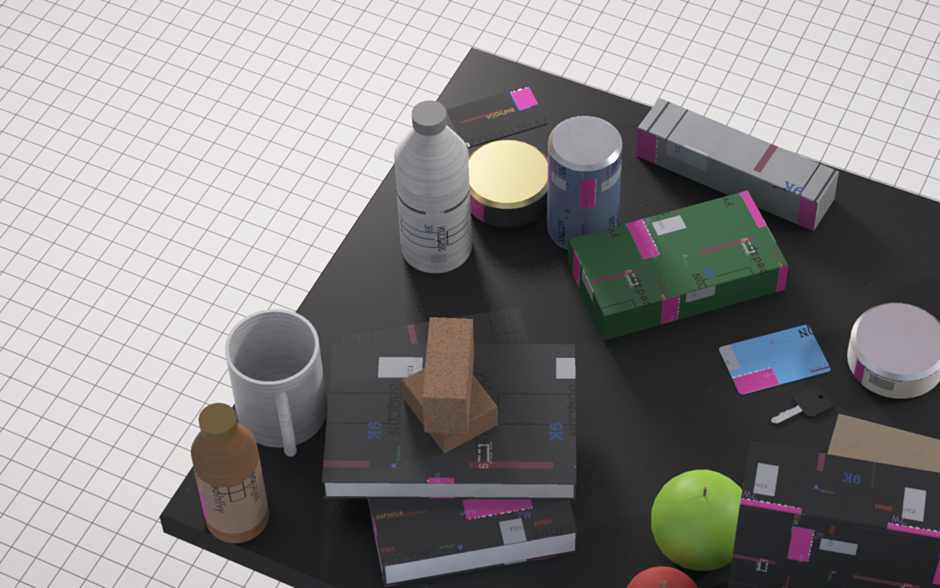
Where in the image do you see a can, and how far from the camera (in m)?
[583,178], 1.868 m

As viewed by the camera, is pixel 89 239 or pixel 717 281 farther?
pixel 89 239

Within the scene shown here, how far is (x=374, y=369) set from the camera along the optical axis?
1.810 m

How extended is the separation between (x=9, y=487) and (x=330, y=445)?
1052 mm

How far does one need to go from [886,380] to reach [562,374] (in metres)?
0.282

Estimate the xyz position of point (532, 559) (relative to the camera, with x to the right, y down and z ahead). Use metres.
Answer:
(0.051, 0.220, 1.756)

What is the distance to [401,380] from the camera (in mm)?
1802

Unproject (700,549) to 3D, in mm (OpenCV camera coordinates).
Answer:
(185, 205, 1696)

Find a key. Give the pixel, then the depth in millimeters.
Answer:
(806,404), 1842 millimeters

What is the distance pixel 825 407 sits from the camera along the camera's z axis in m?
1.840

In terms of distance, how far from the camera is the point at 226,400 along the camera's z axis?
9.094 feet

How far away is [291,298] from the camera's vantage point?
2.874 metres

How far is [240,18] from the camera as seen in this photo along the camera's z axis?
3206 mm

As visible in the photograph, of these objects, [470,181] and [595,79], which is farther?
[595,79]

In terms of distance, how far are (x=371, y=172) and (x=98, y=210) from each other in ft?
1.270

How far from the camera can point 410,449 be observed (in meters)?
1.758

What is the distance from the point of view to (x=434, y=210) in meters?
1.876

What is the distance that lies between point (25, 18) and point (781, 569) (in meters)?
1.959

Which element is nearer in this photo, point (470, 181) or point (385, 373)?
point (385, 373)
